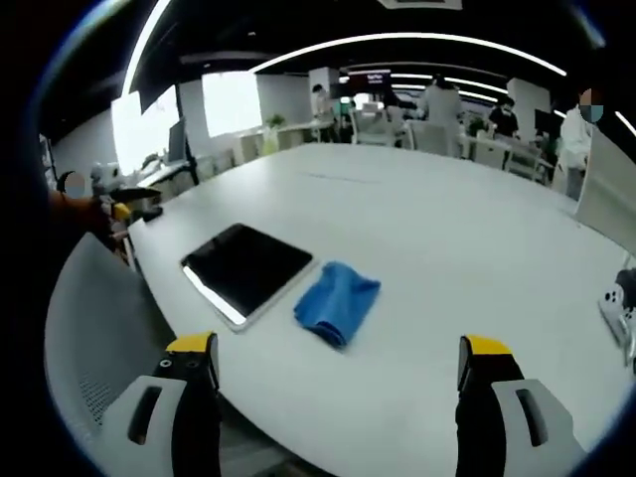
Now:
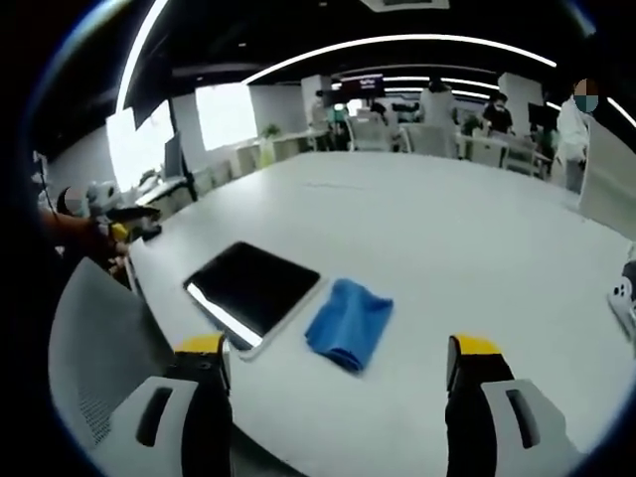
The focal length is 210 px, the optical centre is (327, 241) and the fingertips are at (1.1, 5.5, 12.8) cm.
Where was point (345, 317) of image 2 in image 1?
[333, 296]
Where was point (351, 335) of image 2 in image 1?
[337, 312]
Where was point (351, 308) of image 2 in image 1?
[339, 288]
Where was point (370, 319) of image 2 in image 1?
[356, 298]
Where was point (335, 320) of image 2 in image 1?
[323, 298]
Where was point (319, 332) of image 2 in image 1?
[307, 308]
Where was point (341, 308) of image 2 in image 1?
[329, 287]
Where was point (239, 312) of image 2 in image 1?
[233, 289]
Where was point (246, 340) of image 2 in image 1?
[238, 313]
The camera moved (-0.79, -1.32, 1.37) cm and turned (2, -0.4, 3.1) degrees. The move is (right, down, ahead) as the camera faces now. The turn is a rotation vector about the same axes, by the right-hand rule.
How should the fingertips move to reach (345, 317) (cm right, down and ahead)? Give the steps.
In image 1: (333, 296)
Lens distortion: too large to triangulate
Depth by eye: about 20.9 cm
Right of the camera: about 1.9 cm
Down from the camera: about 7.9 cm
Offset = (right, down, depth) - fingertips = (1.9, 7.9, 20.9) - (1.1, 5.5, 12.8) = (0.8, 2.4, 8.1) cm
Would closing now pinch that exact spot? no
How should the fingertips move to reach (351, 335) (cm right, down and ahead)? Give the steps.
In image 1: (337, 312)
Lens distortion: too large to triangulate
Depth by eye: about 19.1 cm
Right of the camera: about 2.4 cm
Down from the camera: about 9.2 cm
Offset = (right, down, depth) - fingertips = (2.4, 9.2, 19.1) - (1.1, 5.5, 12.8) = (1.3, 3.7, 6.3) cm
Would closing now pinch that exact spot? no
